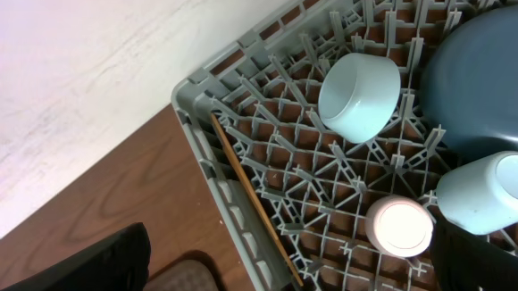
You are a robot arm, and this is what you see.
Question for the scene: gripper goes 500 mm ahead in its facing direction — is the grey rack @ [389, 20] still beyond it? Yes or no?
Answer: No
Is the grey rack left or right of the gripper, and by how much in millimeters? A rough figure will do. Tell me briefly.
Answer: Something like 138 mm right.
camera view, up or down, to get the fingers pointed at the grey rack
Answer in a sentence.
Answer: Go up.
